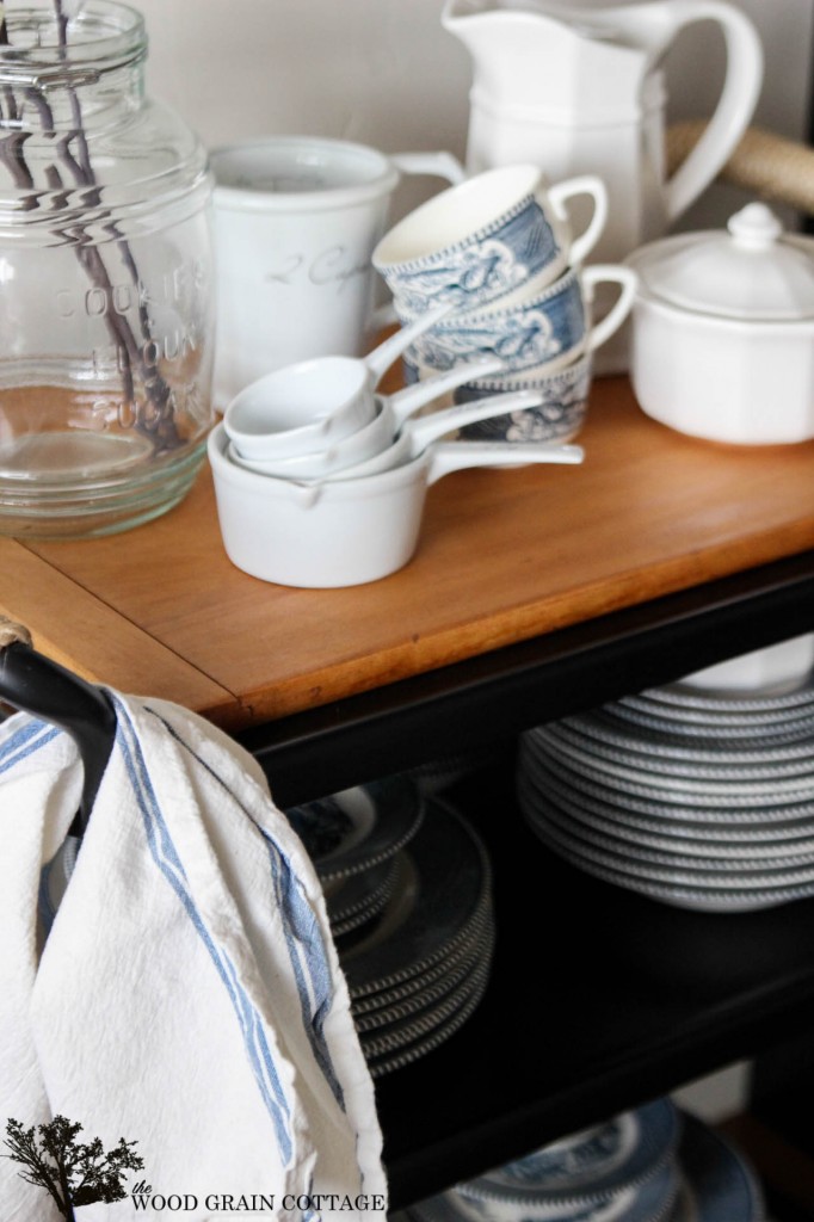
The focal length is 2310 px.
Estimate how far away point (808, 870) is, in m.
1.16
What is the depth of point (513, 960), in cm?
114.2
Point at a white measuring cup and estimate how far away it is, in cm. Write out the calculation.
Location: (343, 511)
Endpoints: (224, 541), (580, 460)
Size in the image = √((580 - 224)² + (541 - 460)²) = 365 px
True size ≈ 15.4 cm
Depth = focal length · true size / size in the image = 2310 · 15.4 / 365 = 97.5 cm
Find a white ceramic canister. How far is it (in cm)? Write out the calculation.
Location: (300, 248)
Endpoints: (221, 409), (349, 141)
Size in the image = √((349 - 221)² + (409 - 141)²) = 297 px
True size ≈ 14.1 cm
Depth = focal length · true size / size in the image = 2310 · 14.1 / 297 = 109.7 cm
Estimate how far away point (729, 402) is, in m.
1.09
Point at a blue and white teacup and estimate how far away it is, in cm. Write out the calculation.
Location: (529, 327)
Endpoints: (407, 362), (631, 296)
Size in the image = √((631 - 407)² + (362 - 296)²) = 234 px
True size ≈ 10.8 cm
Depth = focal length · true size / size in the image = 2310 · 10.8 / 234 = 106.6 cm
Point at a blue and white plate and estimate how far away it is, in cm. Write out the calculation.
Location: (586, 1177)
Endpoints: (470, 1204), (678, 1133)
Size in the image = √((678 - 470)² + (1204 - 1133)²) = 220 px
True size ≈ 12.5 cm
Depth = focal length · true size / size in the image = 2310 · 12.5 / 220 = 131.2 cm
